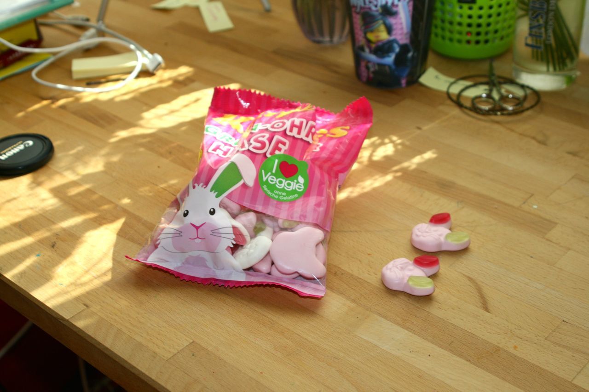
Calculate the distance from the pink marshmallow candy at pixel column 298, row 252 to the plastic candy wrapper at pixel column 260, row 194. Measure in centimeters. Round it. They're about 5 centimeters apart.
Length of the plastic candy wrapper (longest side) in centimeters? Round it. I'd put the plastic candy wrapper at 17 centimeters.
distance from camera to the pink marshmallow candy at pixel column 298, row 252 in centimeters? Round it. Roughly 64 centimeters from the viewpoint.
